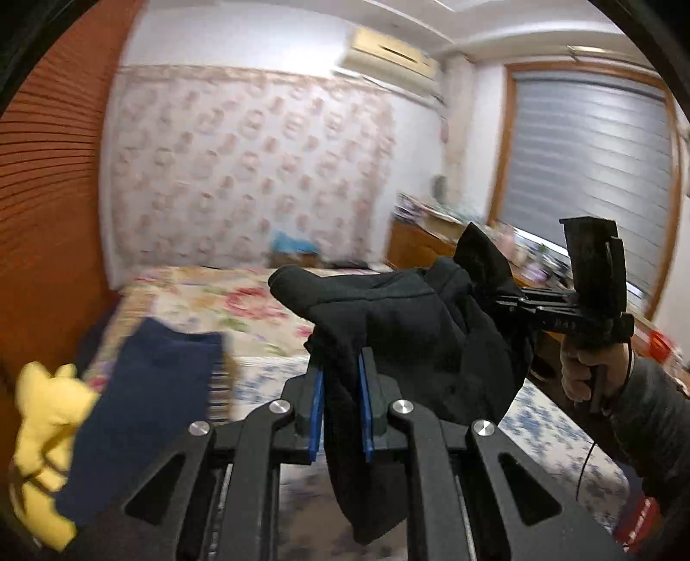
Find the depth of the spot at pixel (245, 205). Reply in plain English.
Seen from the camera, the spot at pixel (245, 205) lies at a depth of 1.78 m.
Tell me how far it is between the spot at pixel (169, 264) and the spot at pixel (280, 342). Reply in plain English.
Going straight from the spot at pixel (169, 264) to the spot at pixel (280, 342) covers 1.41 m.
Depth of the spot at pixel (548, 186) from the viewer? Reply in plain English.
The estimated depth of the spot at pixel (548, 186) from the camera is 1.34 m.
